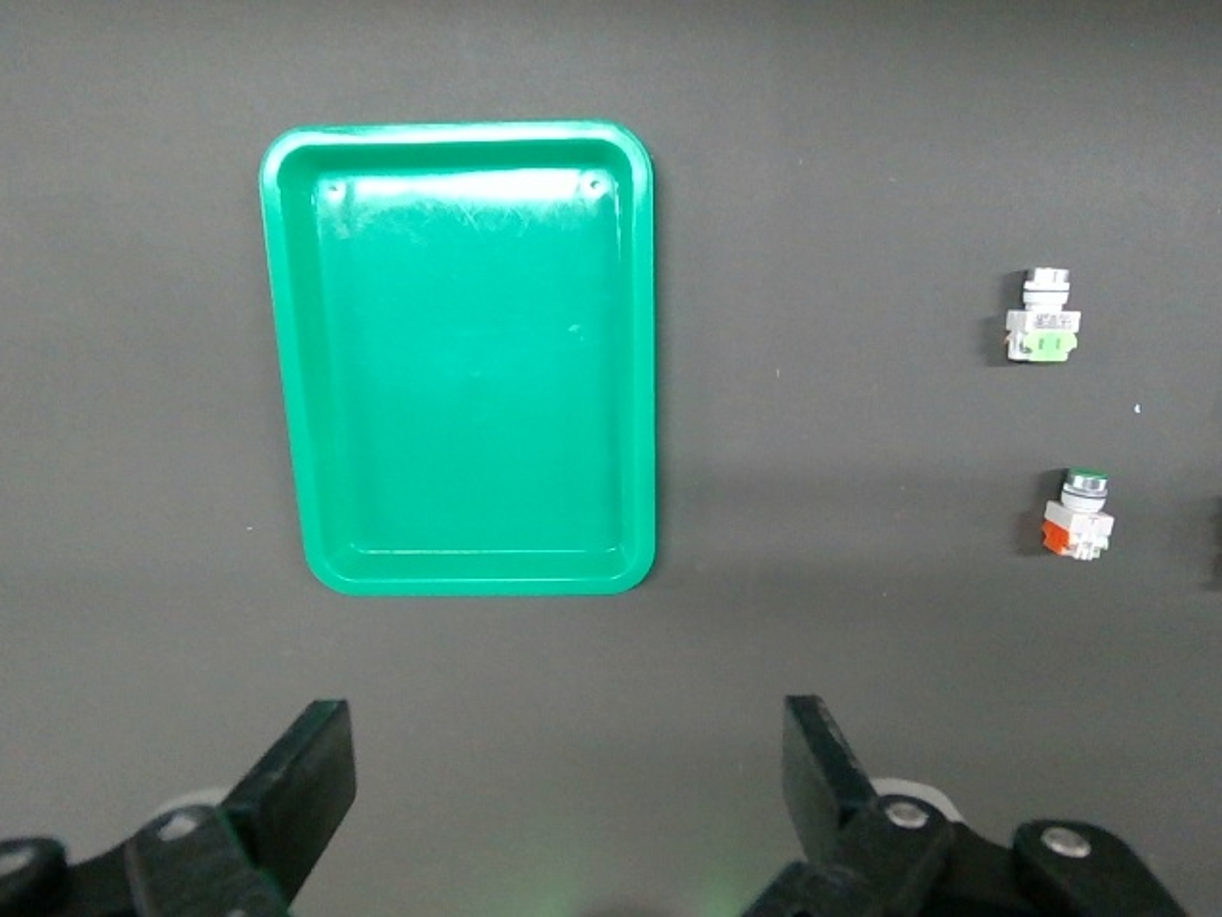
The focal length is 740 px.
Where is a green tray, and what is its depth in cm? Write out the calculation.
Location: (461, 266)
Edge pixels: (456, 125), (462, 593)
Size in the image = √((462 - 456)² + (593 - 125)²) = 468 px
Real size ≈ 33.3 cm
Depth = focal length · real size / size in the image = 740 · 33.3 / 468 = 52.7 cm
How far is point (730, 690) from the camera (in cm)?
61.2
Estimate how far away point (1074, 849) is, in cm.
9.4
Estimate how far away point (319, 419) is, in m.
0.548
